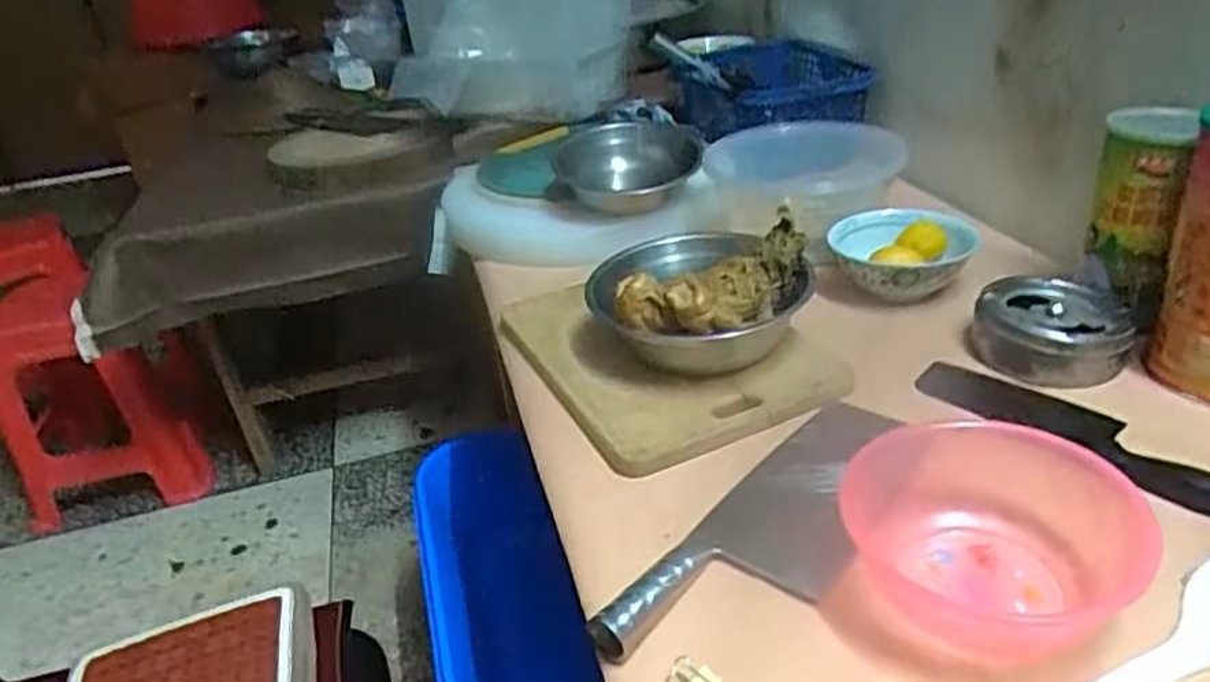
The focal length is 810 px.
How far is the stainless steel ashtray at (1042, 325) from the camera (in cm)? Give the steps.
Opposite edges: (973, 311), (1134, 353)
Real size ≈ 15.0 cm
Apparent size = √((1134 - 973)² + (353 - 311)²) = 166 px
Distance = focal length × real size / apparent size = 810 × 15.0 / 166 = 73.2 cm
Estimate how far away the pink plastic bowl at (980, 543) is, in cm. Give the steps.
Opposite edges: (846, 533), (1163, 533)
Real size ≈ 20.4 cm
Apparent size = 1163 - 846 = 317 px
Distance = focal length × real size / apparent size = 810 × 20.4 / 317 = 52.1 cm
